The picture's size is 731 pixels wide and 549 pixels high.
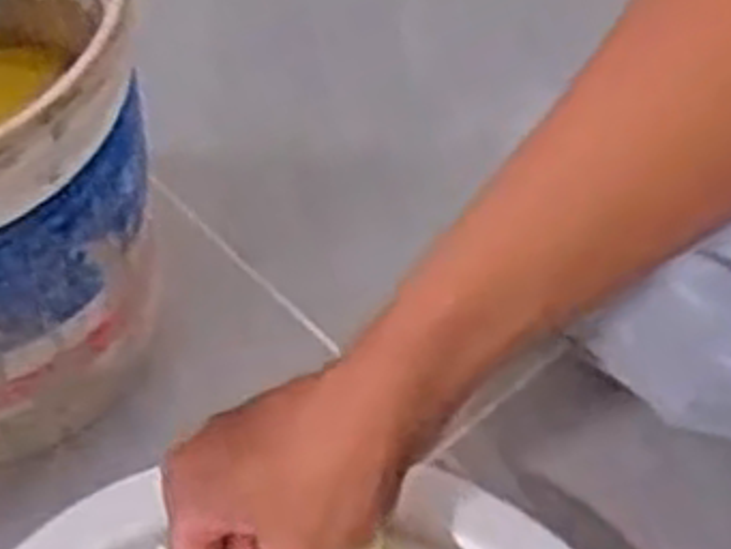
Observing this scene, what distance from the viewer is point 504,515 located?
58.7cm

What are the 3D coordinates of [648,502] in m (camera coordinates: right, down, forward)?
(0.116, 0.095, 0.606)

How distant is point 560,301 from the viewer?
1.490 ft

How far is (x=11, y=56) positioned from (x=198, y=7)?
187mm

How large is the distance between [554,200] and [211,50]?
14.83 inches

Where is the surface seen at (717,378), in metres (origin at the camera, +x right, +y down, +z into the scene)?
(0.126, 0.038, 0.535)

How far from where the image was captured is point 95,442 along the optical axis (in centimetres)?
61.5

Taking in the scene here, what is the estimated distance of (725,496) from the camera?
23.98 inches

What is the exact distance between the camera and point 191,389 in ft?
2.364

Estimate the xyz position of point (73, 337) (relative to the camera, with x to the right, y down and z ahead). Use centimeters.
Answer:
(-11.3, 2.4, 55.2)

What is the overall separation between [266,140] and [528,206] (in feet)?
1.025

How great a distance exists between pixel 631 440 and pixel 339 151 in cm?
21.0

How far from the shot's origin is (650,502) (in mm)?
606

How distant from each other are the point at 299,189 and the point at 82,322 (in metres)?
0.178

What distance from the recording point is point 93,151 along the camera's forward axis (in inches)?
18.74

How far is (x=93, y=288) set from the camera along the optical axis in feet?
1.779

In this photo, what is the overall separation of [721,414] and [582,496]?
82mm

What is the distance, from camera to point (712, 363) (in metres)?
0.531
